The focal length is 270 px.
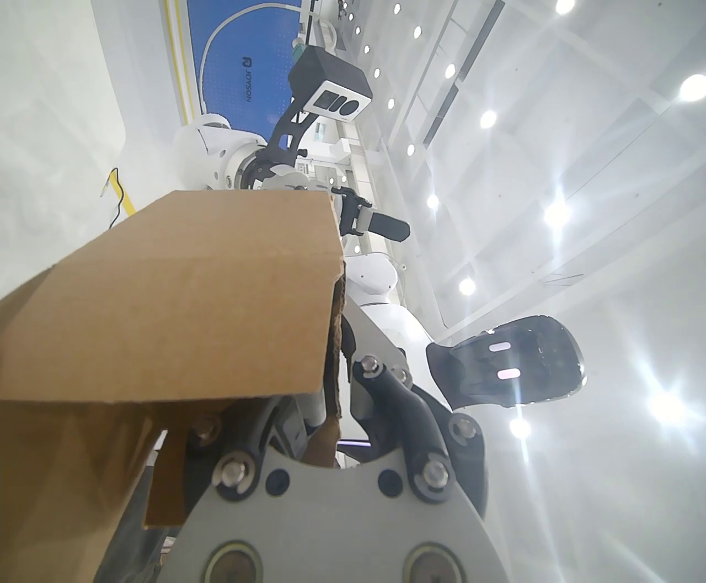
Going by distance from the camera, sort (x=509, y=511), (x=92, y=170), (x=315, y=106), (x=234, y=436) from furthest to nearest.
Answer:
1. (x=509, y=511)
2. (x=92, y=170)
3. (x=315, y=106)
4. (x=234, y=436)

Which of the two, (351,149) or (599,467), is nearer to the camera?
(599,467)

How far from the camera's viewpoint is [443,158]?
15.794ft

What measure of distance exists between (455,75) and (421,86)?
34.21 inches

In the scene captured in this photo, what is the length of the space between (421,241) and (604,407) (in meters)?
3.73

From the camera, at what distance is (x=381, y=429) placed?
0.263 feet

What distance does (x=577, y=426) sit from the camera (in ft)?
9.51

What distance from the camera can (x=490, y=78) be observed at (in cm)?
389.1

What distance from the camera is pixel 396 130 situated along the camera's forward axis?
5625 millimetres

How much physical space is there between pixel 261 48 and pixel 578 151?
373.7 cm

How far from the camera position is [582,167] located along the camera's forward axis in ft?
9.76

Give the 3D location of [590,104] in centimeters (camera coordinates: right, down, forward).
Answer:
(298.8, -226.4, 279.1)

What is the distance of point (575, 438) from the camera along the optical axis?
2912 millimetres

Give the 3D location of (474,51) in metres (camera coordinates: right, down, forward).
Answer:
(2.211, -3.965, 3.970)

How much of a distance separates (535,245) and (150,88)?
454.3cm

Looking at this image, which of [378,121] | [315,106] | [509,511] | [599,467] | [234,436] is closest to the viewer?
[234,436]

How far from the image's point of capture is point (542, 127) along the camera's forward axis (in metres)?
3.33

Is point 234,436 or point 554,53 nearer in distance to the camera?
point 234,436

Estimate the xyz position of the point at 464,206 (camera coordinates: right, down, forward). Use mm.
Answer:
(2197, -1546, 4487)

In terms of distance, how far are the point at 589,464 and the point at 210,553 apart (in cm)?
438.2

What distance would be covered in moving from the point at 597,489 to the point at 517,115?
16.051ft

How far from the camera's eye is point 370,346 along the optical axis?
0.335 feet

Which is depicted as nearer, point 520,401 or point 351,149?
point 520,401
